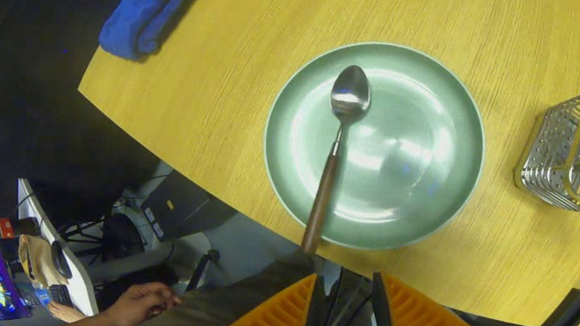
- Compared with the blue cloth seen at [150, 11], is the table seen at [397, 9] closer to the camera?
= yes
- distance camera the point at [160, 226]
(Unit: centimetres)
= 90.5
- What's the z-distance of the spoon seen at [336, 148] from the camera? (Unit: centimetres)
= 25.8
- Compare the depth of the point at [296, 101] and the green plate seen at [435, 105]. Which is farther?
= point at [296, 101]
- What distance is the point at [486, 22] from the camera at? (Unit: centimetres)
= 22.6
